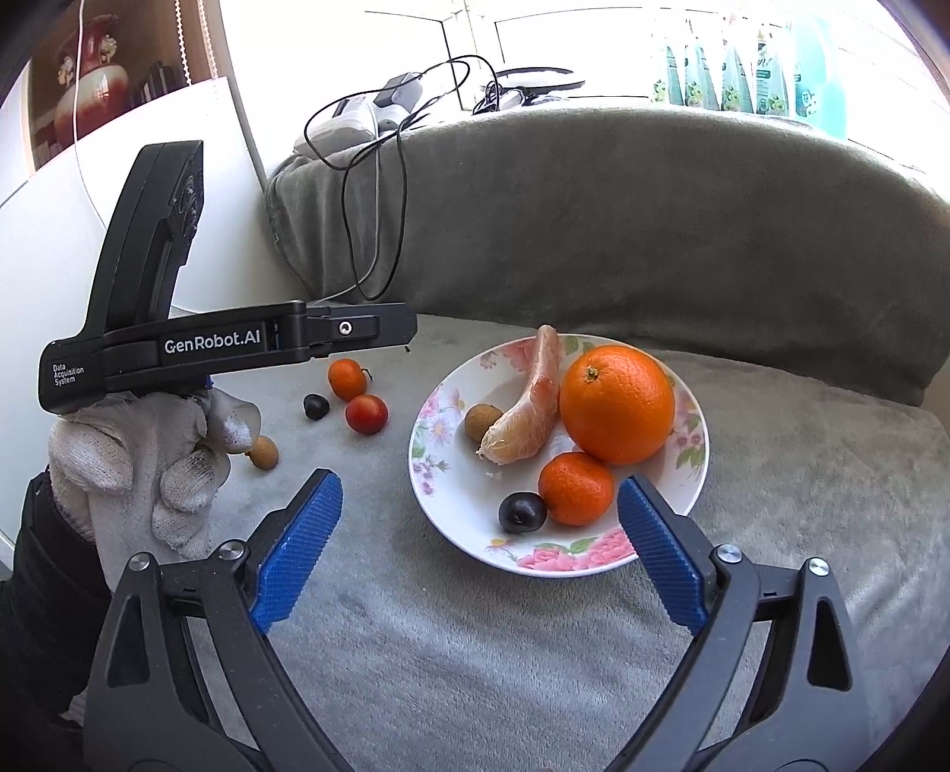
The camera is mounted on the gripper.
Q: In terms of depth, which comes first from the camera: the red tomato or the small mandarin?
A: small mandarin
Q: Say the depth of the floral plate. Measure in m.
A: 0.19
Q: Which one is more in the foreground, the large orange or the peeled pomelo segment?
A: large orange
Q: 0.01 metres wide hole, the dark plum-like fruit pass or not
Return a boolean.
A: False
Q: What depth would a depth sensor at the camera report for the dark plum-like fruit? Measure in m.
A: 0.17
